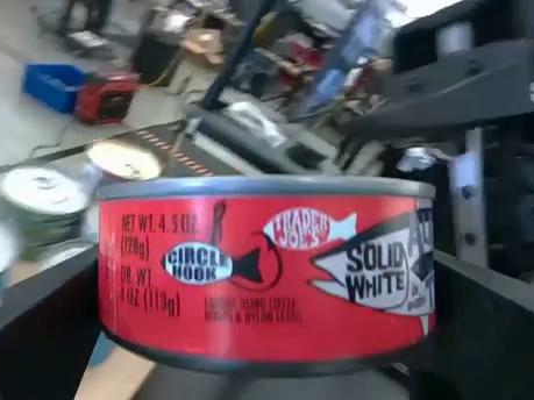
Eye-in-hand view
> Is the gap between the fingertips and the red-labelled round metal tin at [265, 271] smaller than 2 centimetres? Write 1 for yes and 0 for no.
0
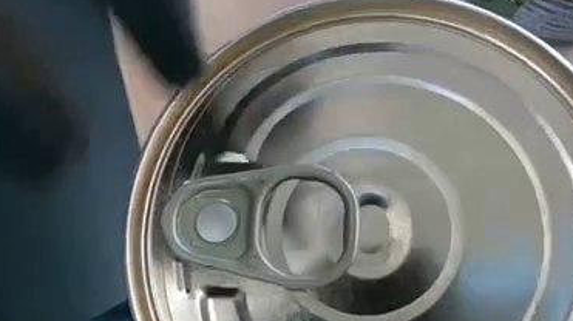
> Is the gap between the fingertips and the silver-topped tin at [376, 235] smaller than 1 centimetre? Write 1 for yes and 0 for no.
0
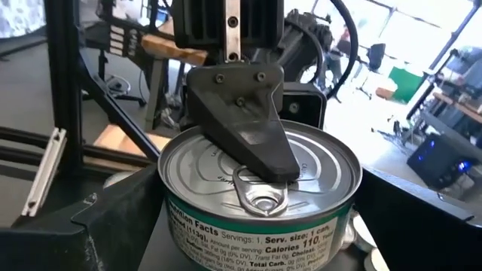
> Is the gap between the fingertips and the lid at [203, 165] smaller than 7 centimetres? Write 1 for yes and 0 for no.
1
